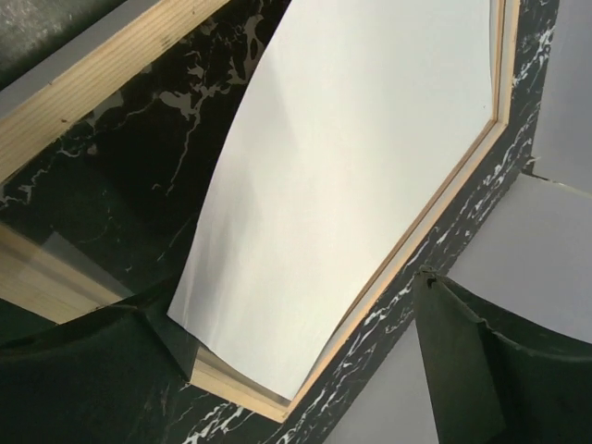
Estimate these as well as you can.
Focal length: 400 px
please estimate depth for point (391, 156) Answer: 34.2 cm
Quick one: point (10, 126) or point (202, 228), which is farther out from the camera? Answer: point (202, 228)
Tell me how far into the scene point (533, 290) sits, measured from the camera. Answer: 63.6 cm
